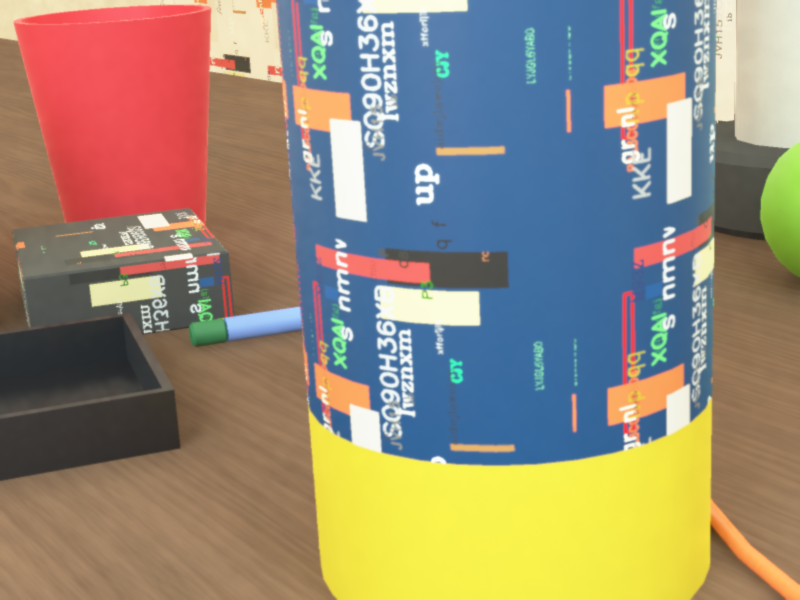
The estimated distance from the box at <125, 271> to the cup at <122, 106> is 10.5 centimeters.
The depth of the cup at <122, 106> is 55.1 centimeters.
A straight line from pixel <593, 594> to pixel <527, 56> would be 10.6 centimeters long.
In this image, the depth of pixel <527, 56> is roughly 23.6 centimeters.
Pixel <666, 460> has a depth from the camera of 27.0 centimeters.
The image puts the box at <125, 271> at a depth of 47.4 centimeters.
